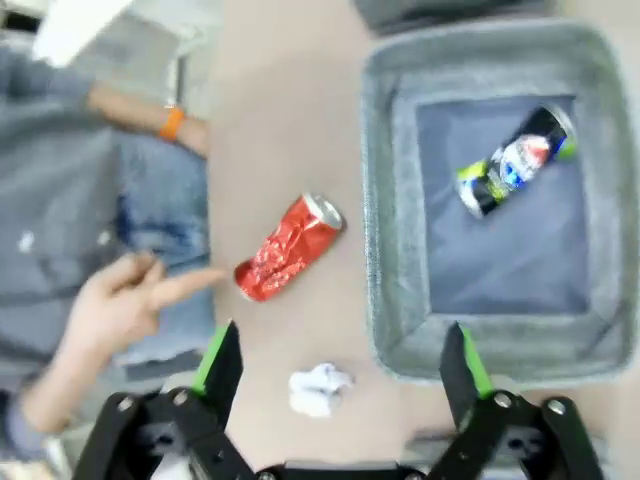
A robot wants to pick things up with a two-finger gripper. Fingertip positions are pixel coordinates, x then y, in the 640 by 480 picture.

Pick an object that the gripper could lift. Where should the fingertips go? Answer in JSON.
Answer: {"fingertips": [[270, 222], [312, 285]]}

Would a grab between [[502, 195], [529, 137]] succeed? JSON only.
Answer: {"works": false, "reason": "too_narrow"}

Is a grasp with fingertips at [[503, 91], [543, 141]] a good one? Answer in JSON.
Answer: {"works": false, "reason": "finger_hits_object"}

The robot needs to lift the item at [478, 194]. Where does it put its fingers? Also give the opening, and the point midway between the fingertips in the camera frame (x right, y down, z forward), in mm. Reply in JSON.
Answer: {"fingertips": [[496, 140], [536, 193]], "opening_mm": 59, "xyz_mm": [166, -68, 280]}

